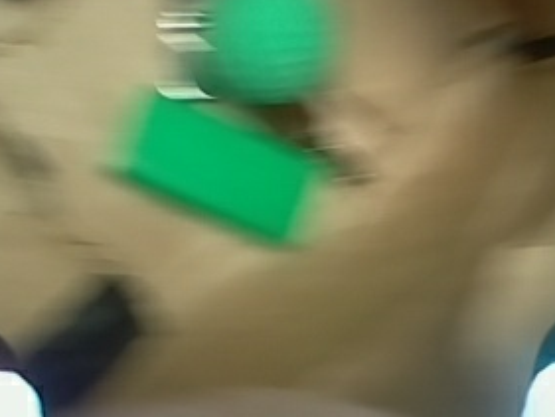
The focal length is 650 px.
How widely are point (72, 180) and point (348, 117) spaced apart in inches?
3.66

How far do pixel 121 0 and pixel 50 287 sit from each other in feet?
0.31

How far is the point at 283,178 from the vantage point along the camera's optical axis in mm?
213

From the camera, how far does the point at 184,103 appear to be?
0.684 ft

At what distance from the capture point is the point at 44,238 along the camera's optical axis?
0.668ft

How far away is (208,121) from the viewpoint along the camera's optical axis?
0.687 ft

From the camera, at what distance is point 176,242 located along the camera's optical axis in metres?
0.21

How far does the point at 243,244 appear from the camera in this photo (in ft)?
0.70

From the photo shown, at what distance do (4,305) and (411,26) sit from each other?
0.534ft

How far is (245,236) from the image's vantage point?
21.4 centimetres

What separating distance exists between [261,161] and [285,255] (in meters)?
0.03

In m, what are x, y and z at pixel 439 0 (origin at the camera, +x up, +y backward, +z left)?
(0.072, -0.224, -0.057)

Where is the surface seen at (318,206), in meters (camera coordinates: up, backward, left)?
(0.000, -0.217, -0.014)

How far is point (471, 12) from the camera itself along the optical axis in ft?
0.73

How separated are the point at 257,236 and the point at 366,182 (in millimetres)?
40

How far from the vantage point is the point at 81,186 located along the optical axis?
0.677ft

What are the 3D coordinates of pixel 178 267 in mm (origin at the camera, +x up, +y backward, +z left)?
(-19, -211, 32)
